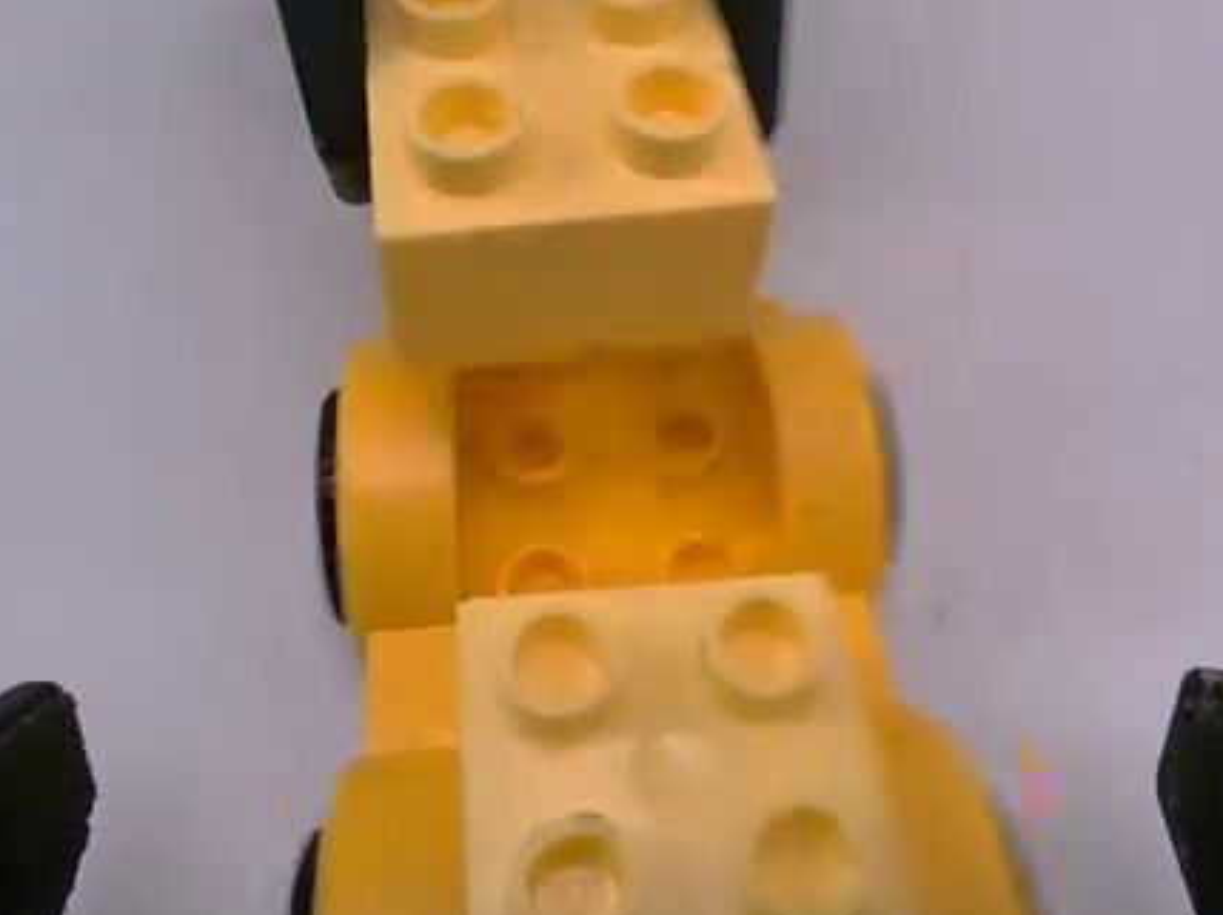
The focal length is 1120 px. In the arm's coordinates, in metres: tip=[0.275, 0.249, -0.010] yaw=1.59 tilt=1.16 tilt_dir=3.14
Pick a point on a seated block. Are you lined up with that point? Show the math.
Seated block: pixel (668, 759)
Going straight down, the gripper lands at: (621, 739)
Error right in the image ≈ 0.003 m
Error up in the image ≈ -0.004 m
Image right, in the arm's axes = (cos(yaw), sin(yaw)) = (cos(1.59), sin(1.59)) = (-0.019, 1.000)
Image up, in the arm's axes = (-sin(yaw), cos(yaw)) = (-1.000, -0.019)
Move = error right × image right + error up × image up = 0.003 × (-0.019, 1.000) + (-0.004) × (-1.000, -0.019) = (0.004, 0.003) m
New position = tip + move = (0.275, 0.249) + (0.004, 0.003) = (0.279, 0.252) m
Length of the move = √(0.004² + 0.003²) = 0.005 m
Lined up (within 0.02 m)? 0.005 < 0.02, so yes
